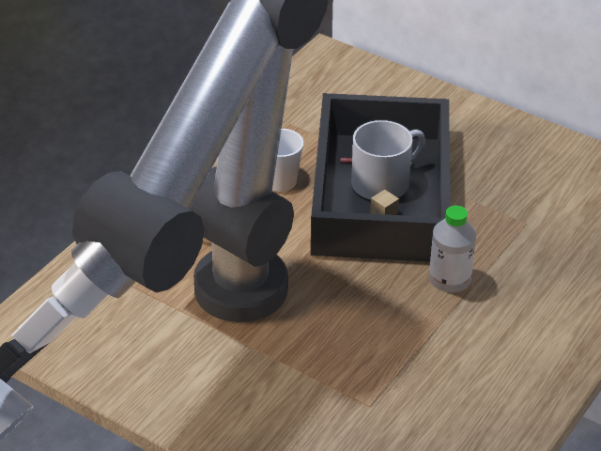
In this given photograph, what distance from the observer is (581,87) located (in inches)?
95.54

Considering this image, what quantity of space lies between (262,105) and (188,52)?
192.7 centimetres

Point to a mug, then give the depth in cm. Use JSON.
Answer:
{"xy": [383, 158], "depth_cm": 220.0}

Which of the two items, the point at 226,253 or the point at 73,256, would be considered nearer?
the point at 73,256

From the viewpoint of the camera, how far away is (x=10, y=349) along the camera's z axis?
1651 mm

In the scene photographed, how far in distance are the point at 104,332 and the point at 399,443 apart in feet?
1.46

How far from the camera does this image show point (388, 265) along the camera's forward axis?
2.16 m

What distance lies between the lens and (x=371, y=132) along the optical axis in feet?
7.46

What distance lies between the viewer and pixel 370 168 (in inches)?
87.33

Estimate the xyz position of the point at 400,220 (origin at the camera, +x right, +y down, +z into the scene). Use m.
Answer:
(0.143, -0.007, 2.120)

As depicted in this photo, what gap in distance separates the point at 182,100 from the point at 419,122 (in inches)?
27.66

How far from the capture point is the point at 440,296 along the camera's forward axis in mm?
2111

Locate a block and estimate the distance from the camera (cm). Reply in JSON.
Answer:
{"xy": [384, 204], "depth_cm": 221.2}

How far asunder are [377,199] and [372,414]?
39.8cm

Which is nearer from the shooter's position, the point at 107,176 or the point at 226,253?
the point at 107,176

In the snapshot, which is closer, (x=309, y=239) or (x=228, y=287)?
(x=228, y=287)

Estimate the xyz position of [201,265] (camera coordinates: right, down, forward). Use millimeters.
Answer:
(-141, 57, 2105)

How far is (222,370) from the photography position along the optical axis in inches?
78.82

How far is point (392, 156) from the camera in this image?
2200mm
